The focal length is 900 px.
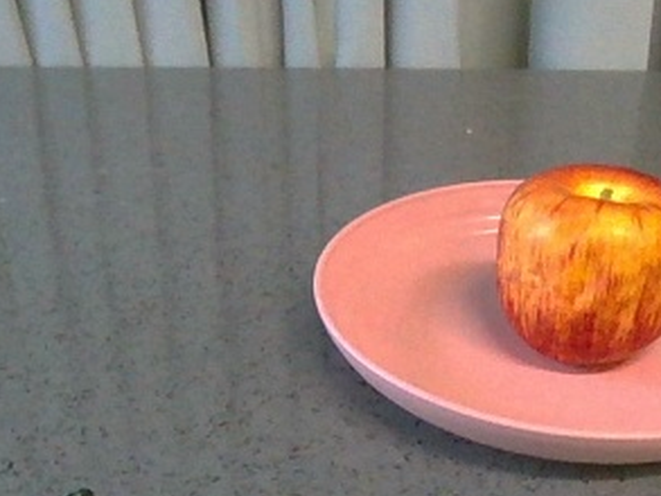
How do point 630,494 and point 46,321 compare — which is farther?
point 46,321

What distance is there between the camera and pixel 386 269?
375 millimetres

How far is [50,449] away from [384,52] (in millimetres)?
499

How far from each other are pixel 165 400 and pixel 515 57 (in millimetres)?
517

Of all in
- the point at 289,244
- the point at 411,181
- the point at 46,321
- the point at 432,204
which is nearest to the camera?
the point at 46,321

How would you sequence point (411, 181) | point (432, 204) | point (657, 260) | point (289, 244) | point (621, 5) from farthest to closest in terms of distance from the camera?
point (621, 5) → point (411, 181) → point (289, 244) → point (432, 204) → point (657, 260)

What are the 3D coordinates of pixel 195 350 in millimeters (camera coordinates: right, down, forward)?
(-52, 40, 351)

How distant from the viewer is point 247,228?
0.455 metres

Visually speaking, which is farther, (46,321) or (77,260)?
(77,260)

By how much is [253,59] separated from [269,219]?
0.954 feet

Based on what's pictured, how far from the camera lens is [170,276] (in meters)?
0.410

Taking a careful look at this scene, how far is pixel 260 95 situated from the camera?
0.667 meters

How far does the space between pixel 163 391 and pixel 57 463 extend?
0.049 meters

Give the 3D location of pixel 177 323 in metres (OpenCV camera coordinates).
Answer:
(-0.062, 0.031, 0.370)

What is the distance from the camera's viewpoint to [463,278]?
0.384 meters

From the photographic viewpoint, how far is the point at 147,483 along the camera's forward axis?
28.0cm

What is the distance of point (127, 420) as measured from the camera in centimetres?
31.1

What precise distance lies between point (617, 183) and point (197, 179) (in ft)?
0.892

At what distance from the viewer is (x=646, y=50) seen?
0.712 metres

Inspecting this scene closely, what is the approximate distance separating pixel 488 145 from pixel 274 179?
0.468ft

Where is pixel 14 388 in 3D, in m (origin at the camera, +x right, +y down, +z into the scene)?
(-0.114, 0.052, 0.331)

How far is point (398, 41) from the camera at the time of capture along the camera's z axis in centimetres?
71.4
